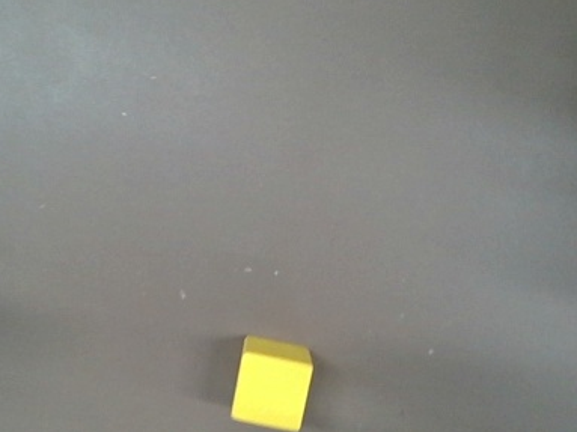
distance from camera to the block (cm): 40
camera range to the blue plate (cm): Blue plate not visible.
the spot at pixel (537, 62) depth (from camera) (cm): 44
